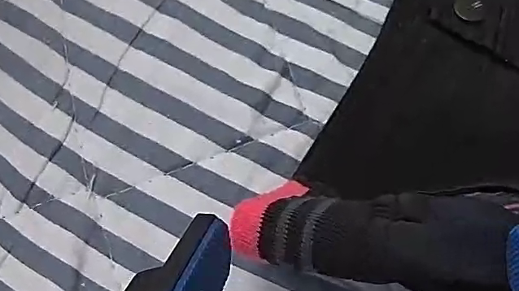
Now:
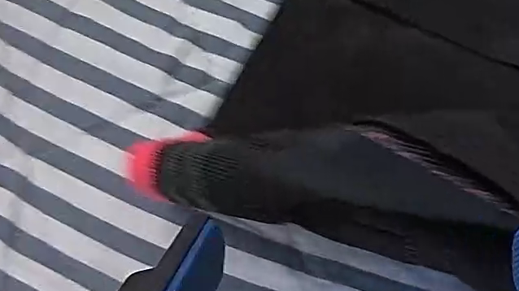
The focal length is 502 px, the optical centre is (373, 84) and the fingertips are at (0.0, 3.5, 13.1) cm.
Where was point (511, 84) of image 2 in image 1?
out of view
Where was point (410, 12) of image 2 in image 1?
[509, 52]
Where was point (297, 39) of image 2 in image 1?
[395, 77]
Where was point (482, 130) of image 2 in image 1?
out of view
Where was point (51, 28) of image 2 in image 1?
[121, 49]
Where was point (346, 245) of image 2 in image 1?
out of view
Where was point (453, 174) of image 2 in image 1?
out of view
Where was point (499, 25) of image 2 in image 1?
out of view
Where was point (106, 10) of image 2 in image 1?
[184, 32]
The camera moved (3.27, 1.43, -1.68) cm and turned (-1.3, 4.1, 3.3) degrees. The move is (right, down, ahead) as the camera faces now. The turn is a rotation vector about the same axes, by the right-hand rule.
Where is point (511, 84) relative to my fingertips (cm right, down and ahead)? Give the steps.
Match in image 1: out of view, so can't triangulate
Depth by eye ≈ 28.0 cm
Right of the camera ≈ 7.9 cm
Down from the camera ≈ 0.0 cm
Offset = (right, down, depth) - fingertips = (7.9, 0.0, 28.0) - (0.0, 3.5, 13.1) = (7.9, -3.5, 14.9) cm
Is that point where the fingertips would close? no
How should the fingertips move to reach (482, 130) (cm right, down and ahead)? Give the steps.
Match in image 1: out of view, so can't triangulate
Depth by eye ≈ 19.6 cm
Right of the camera = (x - centre x) * depth / focal length = (482 - 373) * 19.6 / 502 = 4.3 cm
Down from the camera = (y - centre y) * depth / focal length = (130 - 84) * 19.6 / 502 = 1.8 cm
Offset = (right, down, depth) - fingertips = (4.3, 1.8, 19.6) - (0.0, 3.5, 13.1) = (4.3, -1.7, 6.5) cm
Is that point where the fingertips would close? no
